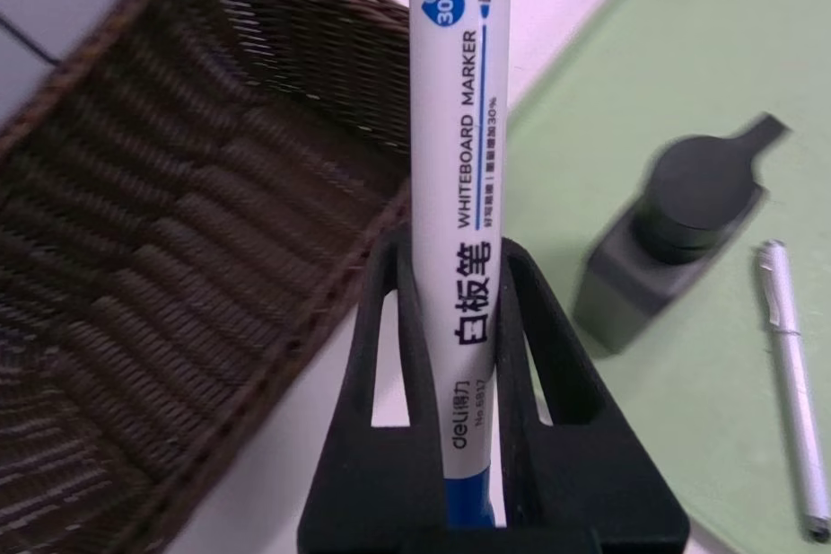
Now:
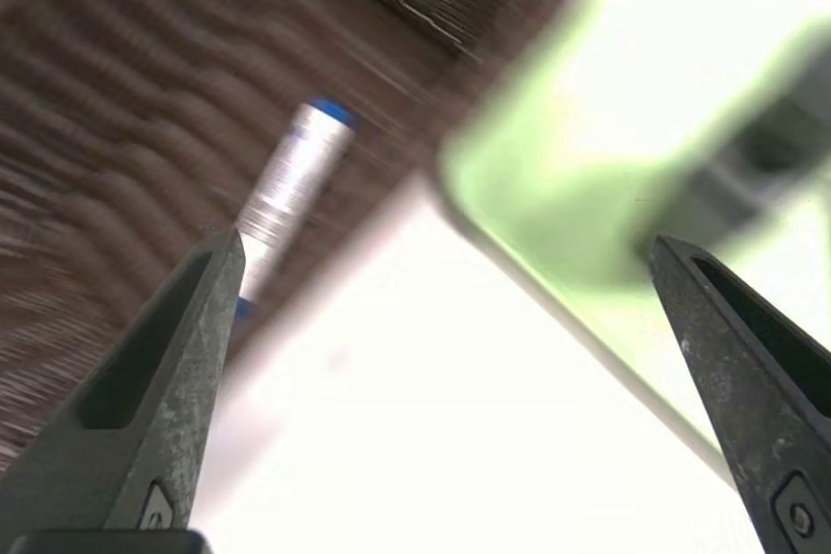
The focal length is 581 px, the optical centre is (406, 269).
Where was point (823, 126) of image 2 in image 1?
[690, 226]
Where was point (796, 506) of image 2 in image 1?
on the gripper
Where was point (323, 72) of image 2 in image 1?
[287, 189]
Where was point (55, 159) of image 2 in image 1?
[46, 290]
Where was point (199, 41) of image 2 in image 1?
[174, 172]
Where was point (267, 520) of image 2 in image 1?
out of view
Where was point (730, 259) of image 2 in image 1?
[669, 326]
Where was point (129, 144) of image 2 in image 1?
[115, 268]
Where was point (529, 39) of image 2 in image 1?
hidden
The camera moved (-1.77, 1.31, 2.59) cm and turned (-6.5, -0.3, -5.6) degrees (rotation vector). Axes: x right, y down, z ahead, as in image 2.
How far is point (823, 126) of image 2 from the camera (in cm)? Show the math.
Same point in image 1: (690, 226)
Lens distortion: small
Without the rotation = (690, 226) rotated by (6.5, 0.3, 5.6) degrees = (703, 188)
Shift in x = 703 - 823 = -120 px
Pixels from centre = 703 - 406 = 297 px
Depth = (focal length * move right - pixels from centre * move ahead) / shift = (581 * (-1.77) - 297 * 2.59) / (-120) = (-1028.37 - 769.23) / (-120) = -1797.6 / (-120) = 15.0 cm
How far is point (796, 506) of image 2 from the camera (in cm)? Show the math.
Same point in image 1: it moves with the camera, so can't triangulate
Depth: about 7.8 cm
